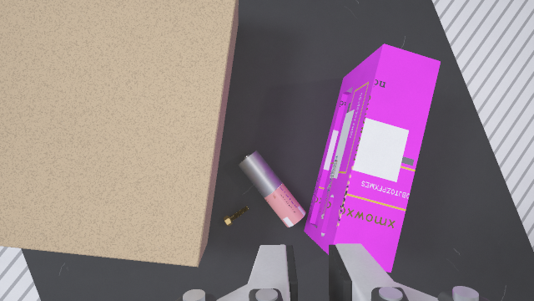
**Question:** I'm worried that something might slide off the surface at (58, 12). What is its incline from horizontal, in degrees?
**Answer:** 0 deg

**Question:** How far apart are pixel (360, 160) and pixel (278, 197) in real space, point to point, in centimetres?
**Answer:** 9 centimetres

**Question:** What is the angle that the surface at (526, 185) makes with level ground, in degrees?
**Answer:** 0 deg

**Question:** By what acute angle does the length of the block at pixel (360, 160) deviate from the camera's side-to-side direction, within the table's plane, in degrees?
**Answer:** 75 deg

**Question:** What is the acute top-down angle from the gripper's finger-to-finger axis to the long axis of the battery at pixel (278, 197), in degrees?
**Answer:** 53 deg

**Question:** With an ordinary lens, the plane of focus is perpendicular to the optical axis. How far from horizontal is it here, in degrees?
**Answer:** 6 deg

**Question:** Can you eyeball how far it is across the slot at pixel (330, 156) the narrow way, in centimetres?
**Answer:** 3 centimetres

